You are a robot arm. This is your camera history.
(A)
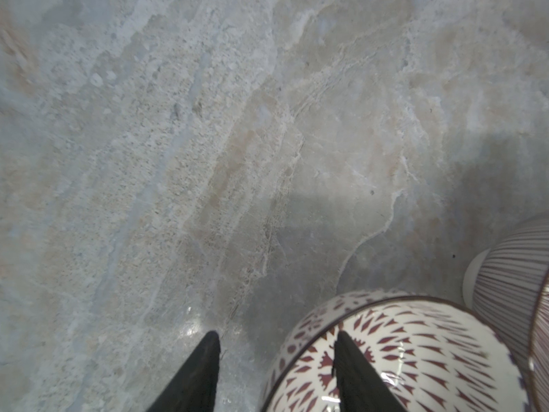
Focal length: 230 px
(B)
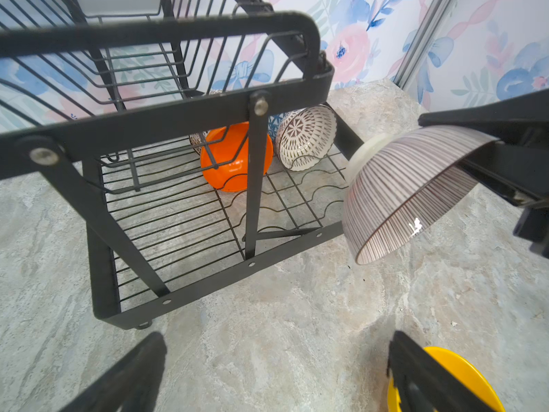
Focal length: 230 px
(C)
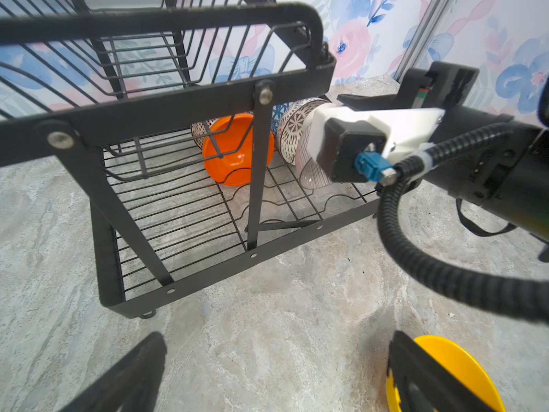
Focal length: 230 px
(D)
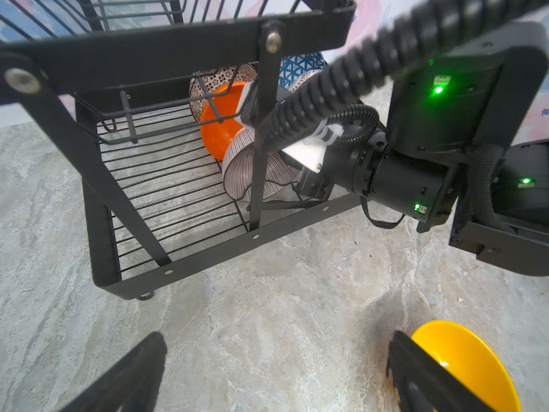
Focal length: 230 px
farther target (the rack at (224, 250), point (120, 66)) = the rack at (224, 250)
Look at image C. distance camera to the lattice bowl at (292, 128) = 14.8 inches
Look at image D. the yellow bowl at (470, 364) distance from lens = 9.4 inches
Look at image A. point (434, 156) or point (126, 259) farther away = point (434, 156)
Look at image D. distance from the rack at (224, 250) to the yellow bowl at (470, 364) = 11.3 inches
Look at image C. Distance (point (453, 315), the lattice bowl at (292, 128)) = 13.8 inches
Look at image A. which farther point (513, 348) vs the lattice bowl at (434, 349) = the lattice bowl at (434, 349)
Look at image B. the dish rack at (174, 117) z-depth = 4.4 inches
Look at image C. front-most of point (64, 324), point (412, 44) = point (64, 324)
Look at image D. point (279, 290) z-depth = 11.5 inches
